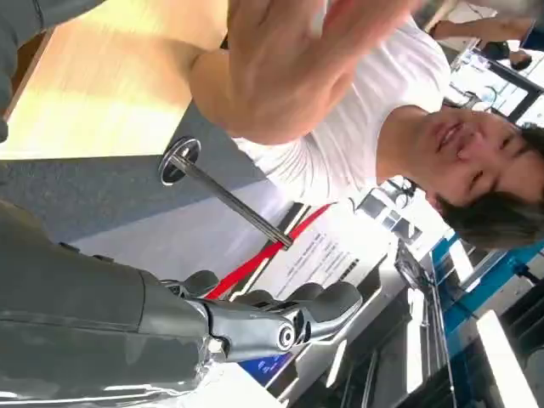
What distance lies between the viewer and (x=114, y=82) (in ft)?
1.35

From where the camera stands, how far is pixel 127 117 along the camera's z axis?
46.8 centimetres

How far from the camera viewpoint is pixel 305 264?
5740 mm

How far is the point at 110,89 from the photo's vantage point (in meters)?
0.41

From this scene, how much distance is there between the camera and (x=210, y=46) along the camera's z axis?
0.52m

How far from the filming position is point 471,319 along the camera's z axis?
3.41 meters

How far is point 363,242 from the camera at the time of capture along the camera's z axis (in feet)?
18.26

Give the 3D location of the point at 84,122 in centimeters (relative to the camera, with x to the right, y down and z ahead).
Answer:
(-21.7, -9.4, 41.2)

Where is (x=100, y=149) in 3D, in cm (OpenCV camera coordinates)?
(-22.0, -7.0, 46.0)

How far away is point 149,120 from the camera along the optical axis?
0.51 metres

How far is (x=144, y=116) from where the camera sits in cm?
49.5

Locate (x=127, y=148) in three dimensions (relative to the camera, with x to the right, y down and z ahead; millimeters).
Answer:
(-204, -78, 506)
